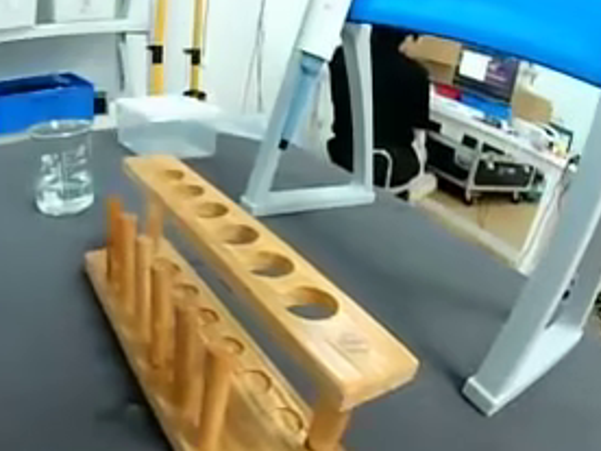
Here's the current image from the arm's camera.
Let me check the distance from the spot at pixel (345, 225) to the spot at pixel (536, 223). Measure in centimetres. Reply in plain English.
distance from the spot at pixel (345, 225) to the spot at pixel (536, 223) is roughly 151.7 cm
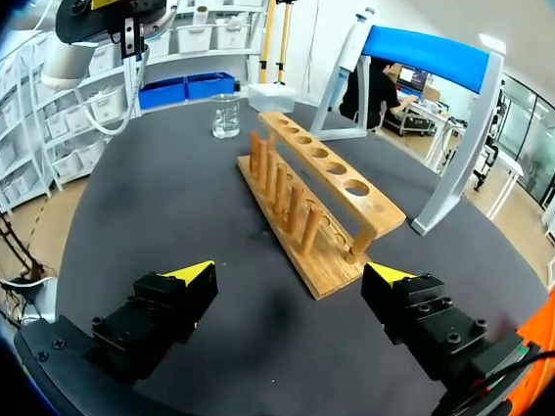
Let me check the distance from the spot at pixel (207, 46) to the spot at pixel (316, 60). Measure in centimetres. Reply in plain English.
distance from the spot at pixel (207, 46) to the spot at pixel (316, 60) is roughly 156.6 cm
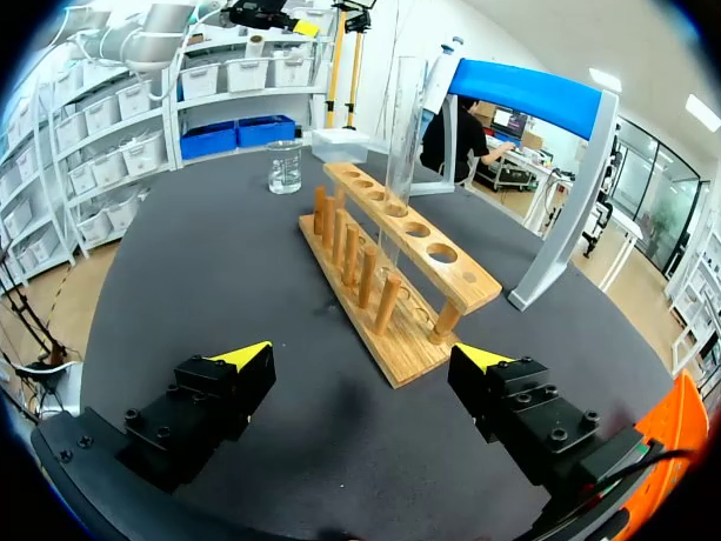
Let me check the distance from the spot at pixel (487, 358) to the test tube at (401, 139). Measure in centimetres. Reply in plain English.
distance from the spot at pixel (487, 358) to the test tube at (401, 139) is roughly 14.8 cm
